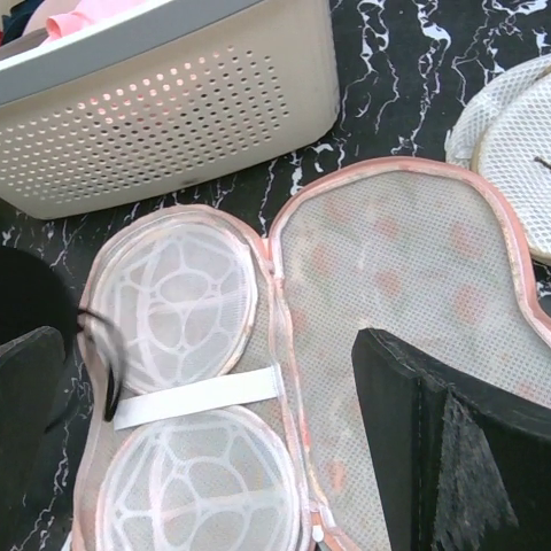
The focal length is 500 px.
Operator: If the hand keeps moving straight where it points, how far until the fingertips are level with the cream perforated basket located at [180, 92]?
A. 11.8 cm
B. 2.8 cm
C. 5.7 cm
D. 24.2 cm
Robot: D
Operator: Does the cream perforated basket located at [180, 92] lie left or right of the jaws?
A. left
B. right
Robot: A
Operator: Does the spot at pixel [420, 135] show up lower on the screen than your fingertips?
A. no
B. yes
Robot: A
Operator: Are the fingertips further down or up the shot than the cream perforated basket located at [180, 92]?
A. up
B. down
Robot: B
